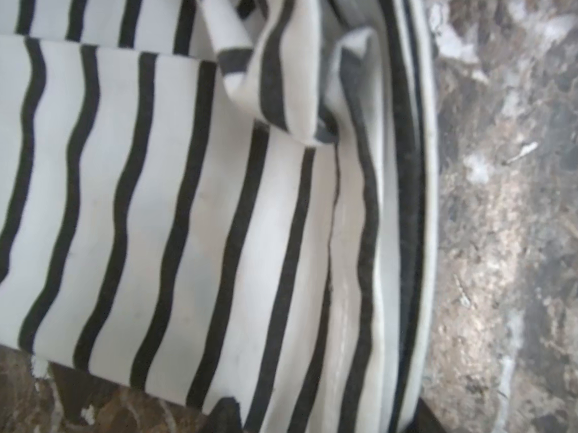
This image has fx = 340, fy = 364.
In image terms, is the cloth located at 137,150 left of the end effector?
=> yes
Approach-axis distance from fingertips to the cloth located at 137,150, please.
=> Along where the gripper points, the separation between its tips and the cloth located at 137,150 is 3.9 cm.
